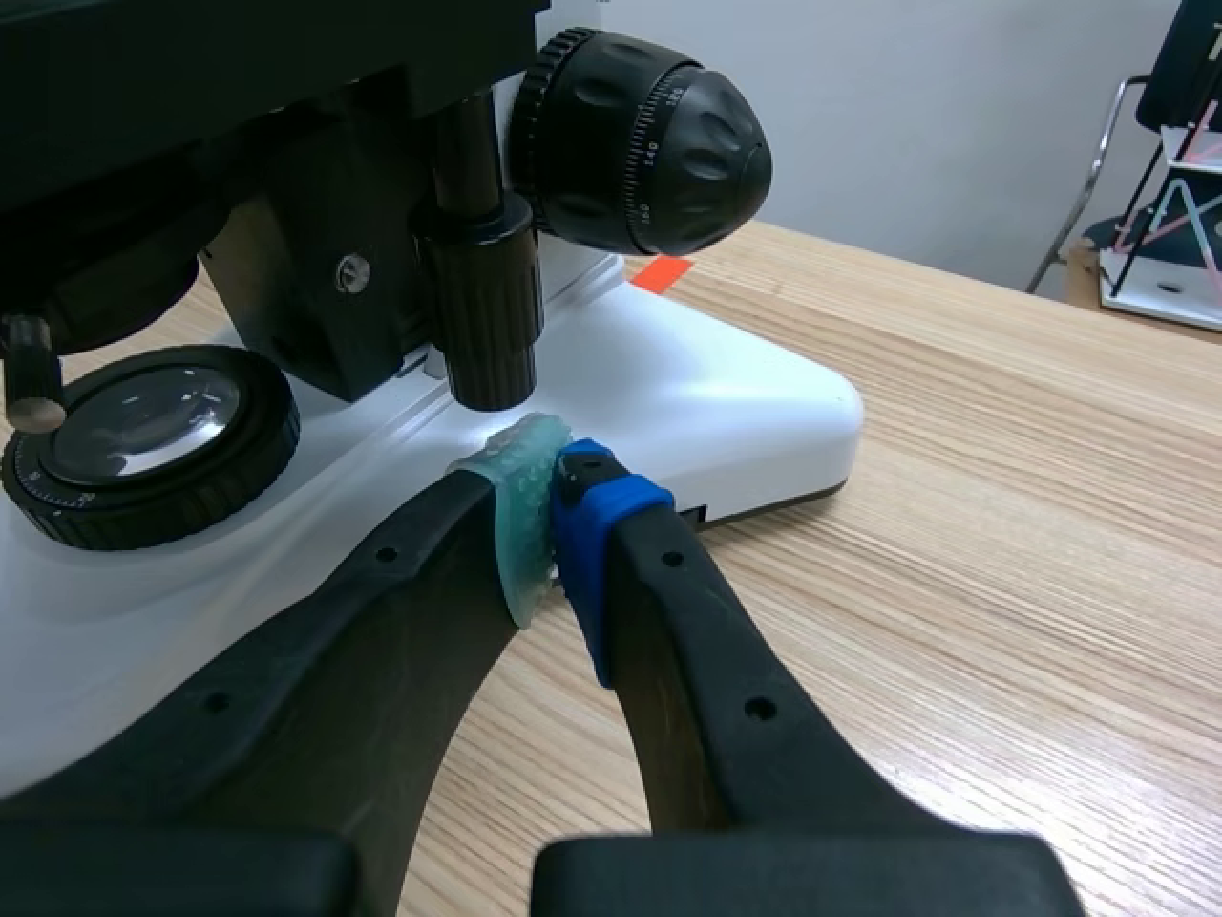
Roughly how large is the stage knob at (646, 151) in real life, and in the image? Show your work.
True size ≈ 6.7 cm
Opposite edges: (514, 118), (770, 182)
Size in the image = √((770 − 514)² + (182 − 118)²) = 264 px
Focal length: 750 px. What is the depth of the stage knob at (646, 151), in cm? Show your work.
Depth = focal length × true size / size in the image = 750 × 6.7 / 264 = 19.0 cm
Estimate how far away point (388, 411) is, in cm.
20.3
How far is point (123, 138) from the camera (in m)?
0.09
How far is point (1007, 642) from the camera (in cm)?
23.1
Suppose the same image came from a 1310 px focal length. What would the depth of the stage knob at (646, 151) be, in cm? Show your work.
Depth = focal length × true size / size in the image = 1310 × 6.7 / 264 = 33.2 cm
